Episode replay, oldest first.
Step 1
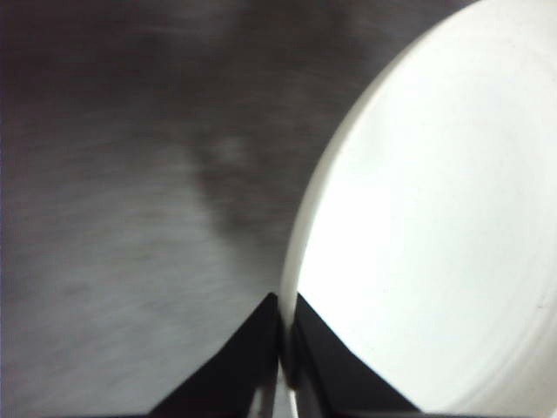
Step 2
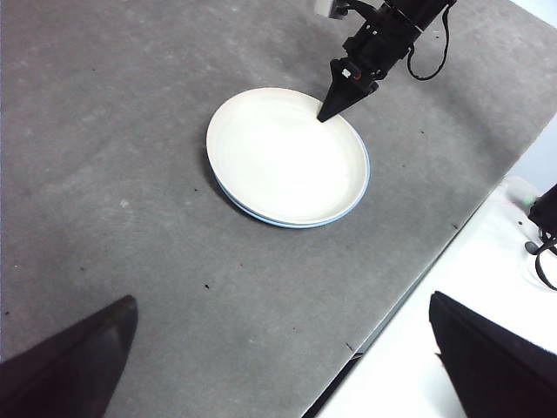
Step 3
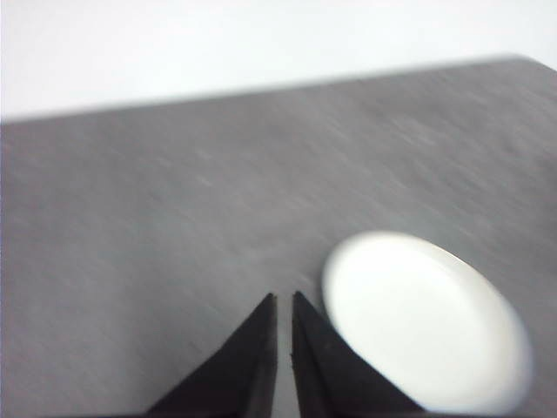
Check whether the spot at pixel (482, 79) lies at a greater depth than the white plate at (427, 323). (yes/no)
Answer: yes
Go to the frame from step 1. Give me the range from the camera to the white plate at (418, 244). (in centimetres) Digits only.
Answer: 17.0
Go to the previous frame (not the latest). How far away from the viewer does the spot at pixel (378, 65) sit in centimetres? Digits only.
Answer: 48.7
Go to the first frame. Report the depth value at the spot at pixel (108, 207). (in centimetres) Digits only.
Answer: 16.6
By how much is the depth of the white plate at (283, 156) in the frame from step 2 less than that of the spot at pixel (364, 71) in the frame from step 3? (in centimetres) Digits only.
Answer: 42.3
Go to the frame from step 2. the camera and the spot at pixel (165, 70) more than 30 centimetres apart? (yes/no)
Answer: yes
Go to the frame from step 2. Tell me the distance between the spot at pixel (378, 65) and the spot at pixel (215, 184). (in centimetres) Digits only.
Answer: 24.8
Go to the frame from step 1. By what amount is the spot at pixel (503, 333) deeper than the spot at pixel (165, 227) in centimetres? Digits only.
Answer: 3.8
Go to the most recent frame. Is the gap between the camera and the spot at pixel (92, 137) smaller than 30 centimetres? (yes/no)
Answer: no
